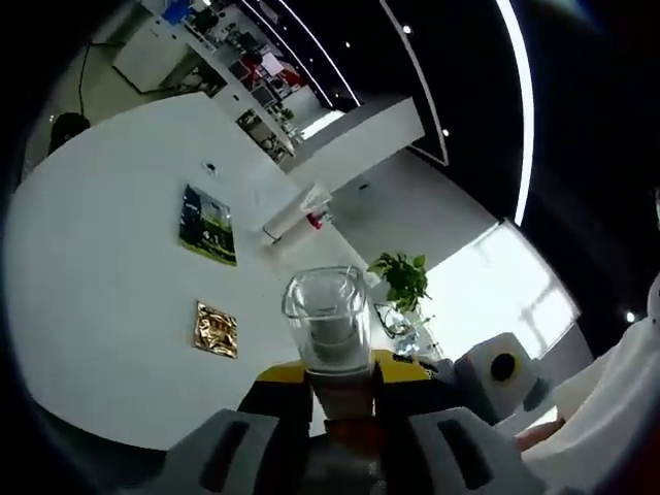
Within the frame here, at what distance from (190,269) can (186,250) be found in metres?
0.032

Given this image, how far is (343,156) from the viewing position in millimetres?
2695

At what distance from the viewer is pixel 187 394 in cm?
14.1

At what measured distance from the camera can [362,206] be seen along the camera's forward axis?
11.424ft

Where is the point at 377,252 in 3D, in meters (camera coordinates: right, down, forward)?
(0.528, -0.120, 3.050)

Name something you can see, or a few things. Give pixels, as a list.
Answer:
- round white table (103, 309)
- thick transparent cap (326, 315)

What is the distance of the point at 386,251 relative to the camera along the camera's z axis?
9.850 ft

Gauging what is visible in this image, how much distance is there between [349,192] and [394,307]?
292.4cm

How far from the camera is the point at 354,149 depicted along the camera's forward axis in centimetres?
265.8

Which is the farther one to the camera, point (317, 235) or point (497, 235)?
point (497, 235)

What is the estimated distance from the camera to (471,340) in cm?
202.6

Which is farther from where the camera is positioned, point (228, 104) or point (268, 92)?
point (268, 92)

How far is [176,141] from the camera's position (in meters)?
0.326

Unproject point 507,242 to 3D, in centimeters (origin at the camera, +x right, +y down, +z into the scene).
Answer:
(221.0, -23.6, 225.2)

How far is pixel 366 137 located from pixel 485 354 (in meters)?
2.986

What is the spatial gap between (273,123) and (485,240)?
10.813 ft

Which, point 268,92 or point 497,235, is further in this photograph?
point 268,92

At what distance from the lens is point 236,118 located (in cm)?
169.9
